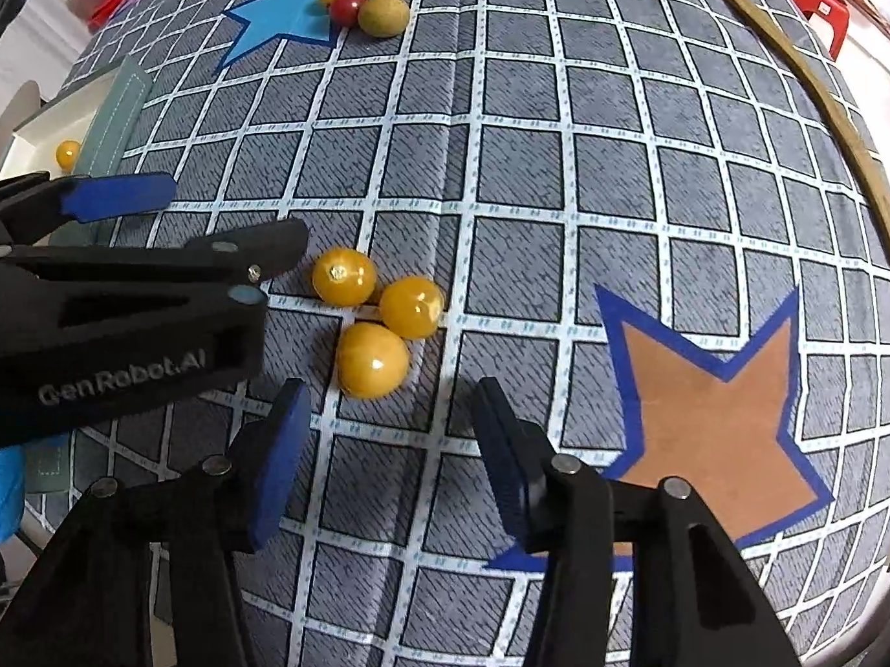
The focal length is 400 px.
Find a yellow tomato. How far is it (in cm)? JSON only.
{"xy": [411, 303], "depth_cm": 12.6}
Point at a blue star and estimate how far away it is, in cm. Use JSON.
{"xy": [289, 11], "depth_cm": 21.4}
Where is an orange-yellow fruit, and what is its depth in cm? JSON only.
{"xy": [343, 274], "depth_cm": 13.1}
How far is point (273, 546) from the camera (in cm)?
12.7
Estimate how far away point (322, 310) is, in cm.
14.9
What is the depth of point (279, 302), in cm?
15.5
